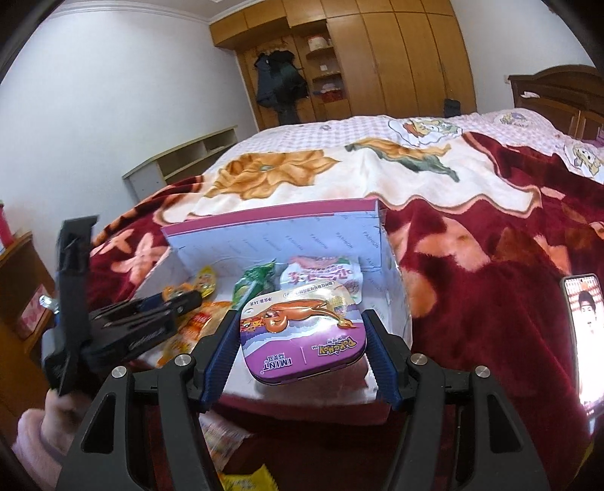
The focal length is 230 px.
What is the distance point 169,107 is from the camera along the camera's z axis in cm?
154.4

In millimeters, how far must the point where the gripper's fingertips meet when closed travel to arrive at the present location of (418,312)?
111

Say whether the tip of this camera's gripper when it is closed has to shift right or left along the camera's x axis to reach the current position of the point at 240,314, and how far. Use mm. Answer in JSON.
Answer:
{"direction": "left", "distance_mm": 33}

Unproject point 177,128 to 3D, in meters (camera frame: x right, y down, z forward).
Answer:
(-1.153, -1.162, 1.689)

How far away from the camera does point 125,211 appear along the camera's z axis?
1.264 meters

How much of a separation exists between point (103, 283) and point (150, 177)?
122.5 cm

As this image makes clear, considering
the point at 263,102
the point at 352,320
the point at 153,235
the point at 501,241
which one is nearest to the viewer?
the point at 352,320

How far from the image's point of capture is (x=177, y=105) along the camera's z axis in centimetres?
163.9

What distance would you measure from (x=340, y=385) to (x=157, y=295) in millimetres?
207

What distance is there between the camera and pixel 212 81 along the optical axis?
2061 millimetres

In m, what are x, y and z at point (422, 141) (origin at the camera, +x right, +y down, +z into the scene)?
(0.395, -0.373, 0.630)

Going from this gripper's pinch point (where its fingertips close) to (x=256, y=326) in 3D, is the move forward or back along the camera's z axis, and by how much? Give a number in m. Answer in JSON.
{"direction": "back", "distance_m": 0.023}

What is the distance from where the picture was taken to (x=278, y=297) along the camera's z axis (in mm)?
118

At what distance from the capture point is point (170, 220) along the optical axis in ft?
1.634

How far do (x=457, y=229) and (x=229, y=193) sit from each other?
471 millimetres

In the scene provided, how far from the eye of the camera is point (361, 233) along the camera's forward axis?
0.219 m

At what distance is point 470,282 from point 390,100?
275.7 centimetres

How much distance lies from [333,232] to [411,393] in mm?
178

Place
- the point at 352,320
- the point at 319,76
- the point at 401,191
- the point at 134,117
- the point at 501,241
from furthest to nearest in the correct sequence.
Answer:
1. the point at 319,76
2. the point at 134,117
3. the point at 401,191
4. the point at 501,241
5. the point at 352,320

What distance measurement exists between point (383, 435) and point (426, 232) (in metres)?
0.200

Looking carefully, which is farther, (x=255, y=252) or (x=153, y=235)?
(x=153, y=235)

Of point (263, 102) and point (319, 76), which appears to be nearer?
point (319, 76)

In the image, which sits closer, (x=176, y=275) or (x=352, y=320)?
(x=352, y=320)

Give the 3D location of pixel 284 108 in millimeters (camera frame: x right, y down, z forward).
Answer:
(-267, -2062, 2815)

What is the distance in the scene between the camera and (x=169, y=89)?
149.8cm

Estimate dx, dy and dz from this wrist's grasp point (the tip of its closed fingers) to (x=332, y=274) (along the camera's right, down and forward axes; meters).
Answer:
(0.024, -0.019, 0.070)

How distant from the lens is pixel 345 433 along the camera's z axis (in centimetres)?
12.1
